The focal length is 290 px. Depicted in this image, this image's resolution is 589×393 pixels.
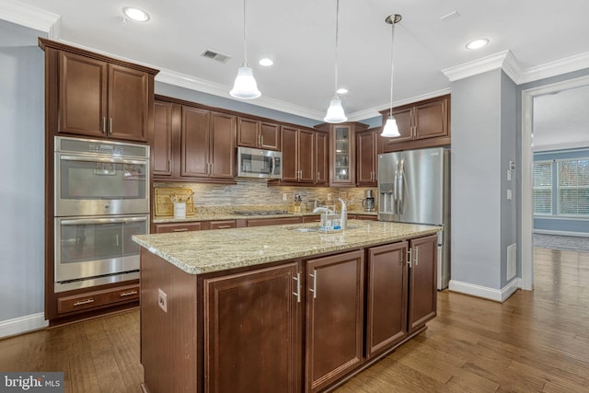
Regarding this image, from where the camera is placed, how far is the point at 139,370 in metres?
2.00

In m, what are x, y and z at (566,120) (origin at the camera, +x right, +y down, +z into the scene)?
(5.54, -1.56, 5.93)

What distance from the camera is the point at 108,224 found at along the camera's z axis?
2.78 m

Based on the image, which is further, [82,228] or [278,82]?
[278,82]

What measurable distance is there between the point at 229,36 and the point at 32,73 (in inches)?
69.2

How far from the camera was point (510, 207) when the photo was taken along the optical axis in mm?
3523

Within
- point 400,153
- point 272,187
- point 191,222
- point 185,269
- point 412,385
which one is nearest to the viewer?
point 185,269

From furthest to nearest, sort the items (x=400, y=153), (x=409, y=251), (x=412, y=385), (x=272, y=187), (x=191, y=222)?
1. (x=272, y=187)
2. (x=400, y=153)
3. (x=191, y=222)
4. (x=409, y=251)
5. (x=412, y=385)

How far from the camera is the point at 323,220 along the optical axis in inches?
85.5

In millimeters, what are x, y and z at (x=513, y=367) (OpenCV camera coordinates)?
(1529, 1197, 2035)

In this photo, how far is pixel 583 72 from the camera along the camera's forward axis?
10.6 feet

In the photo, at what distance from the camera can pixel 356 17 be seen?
100.0 inches

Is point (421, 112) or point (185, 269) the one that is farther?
point (421, 112)

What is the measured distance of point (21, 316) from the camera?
2490 millimetres

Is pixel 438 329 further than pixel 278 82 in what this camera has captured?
No

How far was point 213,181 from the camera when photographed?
13.2 feet

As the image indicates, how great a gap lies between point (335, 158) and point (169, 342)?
4384 mm

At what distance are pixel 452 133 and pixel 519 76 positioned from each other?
3.47ft

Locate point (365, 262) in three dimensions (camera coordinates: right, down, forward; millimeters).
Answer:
(468, 435, 1910)

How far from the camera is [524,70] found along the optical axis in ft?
11.6

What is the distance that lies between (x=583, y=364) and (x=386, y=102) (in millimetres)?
3999

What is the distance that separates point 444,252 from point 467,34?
2479mm

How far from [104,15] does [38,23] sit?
58cm
